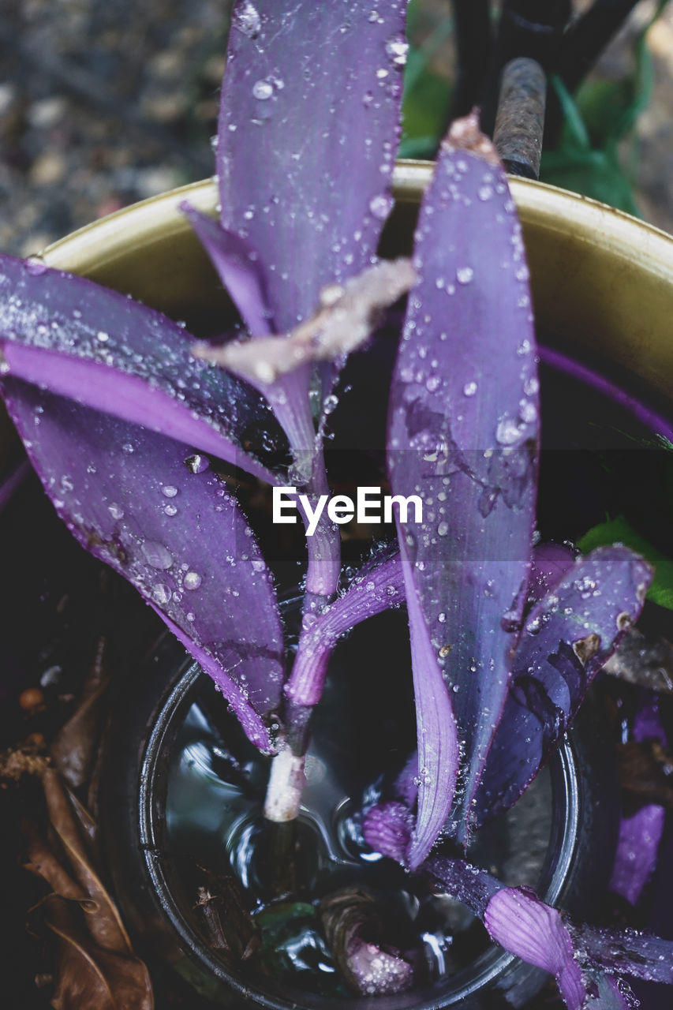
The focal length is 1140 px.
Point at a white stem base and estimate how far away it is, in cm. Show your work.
Location: (285, 787)
Edges: (279, 823), (289, 749)
Span in pixels = √((289 - 279)² + (823 - 749)²) = 75 px
Actual span ≈ 1.7 cm
Distance = focal length · actual span / span in pixels = 1140 · 1.7 / 75 = 25.8 cm
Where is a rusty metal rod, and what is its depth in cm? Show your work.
Location: (521, 117)
Edges: (518, 175), (524, 57)
Span in pixels = √((524 - 518)² + (175 - 57)²) = 118 px
Actual span ≈ 2.7 cm
Distance = focal length · actual span / span in pixels = 1140 · 2.7 / 118 = 26.1 cm
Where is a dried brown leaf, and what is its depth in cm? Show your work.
Location: (320, 327)
Edges: (231, 370), (416, 274)
Span in pixels = √((416 - 231)² + (370 - 274)²) = 208 px
Actual span ≈ 3.0 cm
Distance = focal length · actual span / span in pixels = 1140 · 3.0 / 208 = 16.4 cm
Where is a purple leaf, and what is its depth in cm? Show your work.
Location: (469, 436)
Edges: (464, 830), (469, 118)
Span in pixels = √((469 - 464)² + (830 - 118)²) = 712 px
Actual span ≈ 12.2 cm
Distance = focal length · actual span / span in pixels = 1140 · 12.2 / 712 = 19.5 cm
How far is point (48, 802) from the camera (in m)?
0.28
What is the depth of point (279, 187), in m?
0.20
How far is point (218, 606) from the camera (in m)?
0.22
